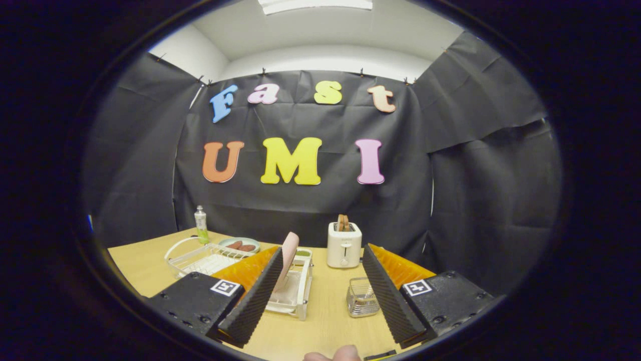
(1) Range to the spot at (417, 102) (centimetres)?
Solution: 91.4 centimetres.
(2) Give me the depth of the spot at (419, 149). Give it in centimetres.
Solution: Depth: 91.4 centimetres.
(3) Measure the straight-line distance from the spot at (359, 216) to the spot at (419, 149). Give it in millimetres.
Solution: 641 millimetres or so.
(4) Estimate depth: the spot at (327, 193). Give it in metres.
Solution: Somewhere near 0.918 metres.
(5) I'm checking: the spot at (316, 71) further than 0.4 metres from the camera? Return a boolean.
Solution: True
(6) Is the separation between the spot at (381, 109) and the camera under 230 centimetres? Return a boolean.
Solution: True
